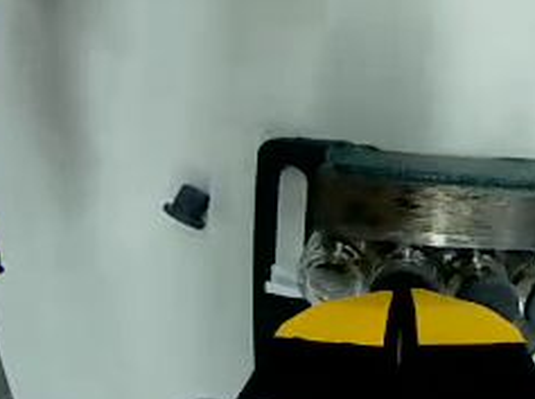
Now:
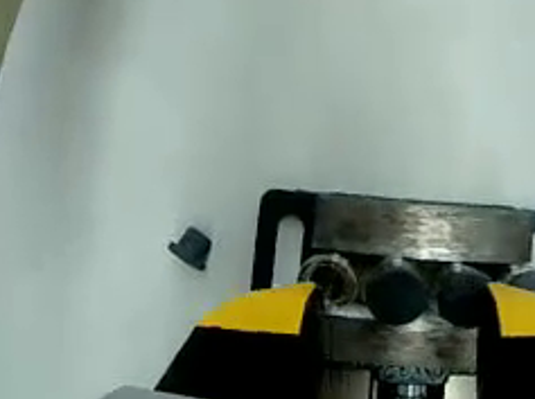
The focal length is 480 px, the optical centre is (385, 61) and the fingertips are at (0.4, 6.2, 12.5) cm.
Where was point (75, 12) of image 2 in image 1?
out of view
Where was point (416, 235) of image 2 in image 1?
[431, 221]
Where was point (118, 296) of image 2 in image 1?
[119, 259]
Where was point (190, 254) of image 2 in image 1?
[186, 213]
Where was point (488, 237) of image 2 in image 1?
[513, 222]
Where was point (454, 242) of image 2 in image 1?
[474, 228]
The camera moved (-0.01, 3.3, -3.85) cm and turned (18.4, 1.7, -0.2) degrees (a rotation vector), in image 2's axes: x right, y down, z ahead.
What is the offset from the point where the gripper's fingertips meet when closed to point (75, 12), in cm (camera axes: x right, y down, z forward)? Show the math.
In image 1: out of view, so can't triangulate
Estimated depth ≈ 23.6 cm
Right of the camera ≈ -18.0 cm
Down from the camera ≈ -2.9 cm
From the fingertips = (right, down, depth) - fingertips = (-18.0, -2.9, 23.6) - (0.4, 6.2, 12.5) = (-18.4, -9.1, 11.1) cm
Between the fingers? no
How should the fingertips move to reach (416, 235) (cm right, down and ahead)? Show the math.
In image 1: (431, 221)
Lens distortion: small
Without the rotation = (431, 221) rotated by (-18.4, -1.7, 0.2) degrees = (423, 420)
Parallax in y = 420 - 235 = 185 px
Pixels from centre = 420 - 61 = 359 px
Depth = (focal length × move down - pixels from centre × move ahead) / parallax = (480 × 3.3 - 359 × (-3.85)) / 185 = (1584 - (-1382.15)) / 185 = 2966.15 / 185 = 16.0 cm
Right of the camera ≈ 1.1 cm
Down from the camera ≈ 6.1 cm
From the fingertips = (right, down, depth) - fingertips = (1.1, 6.1, 16.0) - (0.4, 6.2, 12.5) = (0.7, -0.1, 3.5) cm
Between the fingers? no
